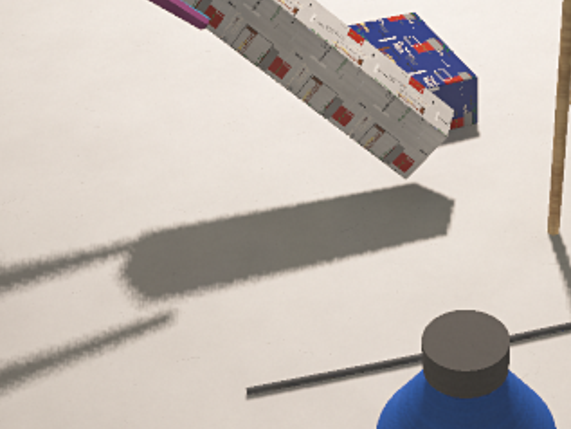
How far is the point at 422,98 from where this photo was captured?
61.9 centimetres

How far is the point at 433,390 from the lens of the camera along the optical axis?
12.54 inches

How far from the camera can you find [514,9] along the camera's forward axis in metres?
0.87

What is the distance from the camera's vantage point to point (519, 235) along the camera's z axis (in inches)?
23.67
